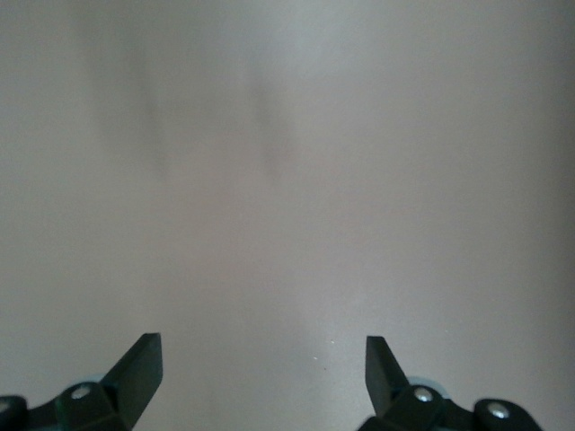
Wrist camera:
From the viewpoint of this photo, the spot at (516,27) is 29 centimetres away.
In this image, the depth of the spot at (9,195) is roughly 31 centimetres.
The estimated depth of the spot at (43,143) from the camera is 31 centimetres.
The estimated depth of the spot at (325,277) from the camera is 32 centimetres.
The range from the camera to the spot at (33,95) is 30 centimetres.
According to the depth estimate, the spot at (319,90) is 30 centimetres from the camera.
